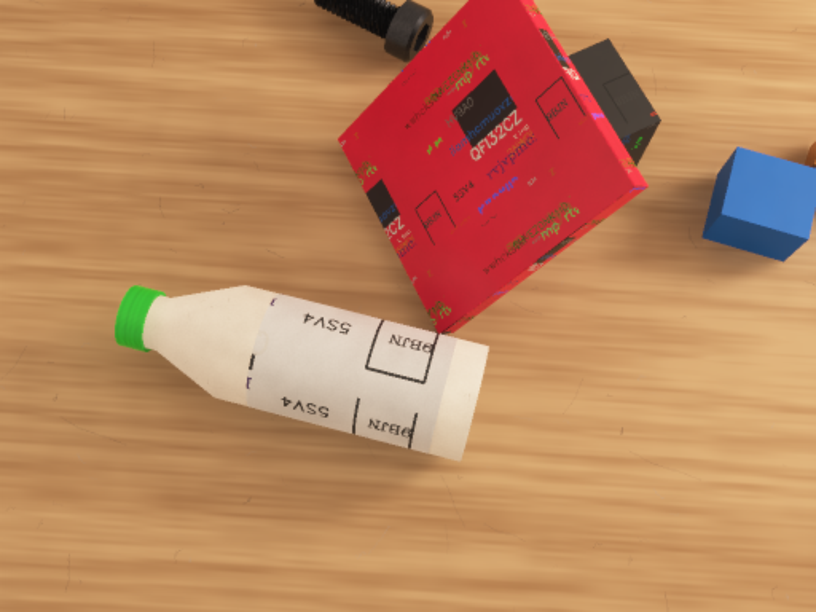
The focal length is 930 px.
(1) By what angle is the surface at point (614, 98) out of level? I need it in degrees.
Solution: 0
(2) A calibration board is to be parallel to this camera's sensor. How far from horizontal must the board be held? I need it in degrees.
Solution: 18
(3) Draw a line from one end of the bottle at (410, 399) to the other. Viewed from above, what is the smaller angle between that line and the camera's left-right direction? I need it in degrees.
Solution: 15
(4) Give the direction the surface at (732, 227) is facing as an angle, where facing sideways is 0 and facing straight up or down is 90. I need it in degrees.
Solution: 0
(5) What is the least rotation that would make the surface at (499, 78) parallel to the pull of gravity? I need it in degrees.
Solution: 44
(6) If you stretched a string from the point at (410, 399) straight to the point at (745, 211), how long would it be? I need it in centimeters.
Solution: 19
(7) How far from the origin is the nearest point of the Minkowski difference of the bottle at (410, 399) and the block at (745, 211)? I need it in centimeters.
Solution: 14
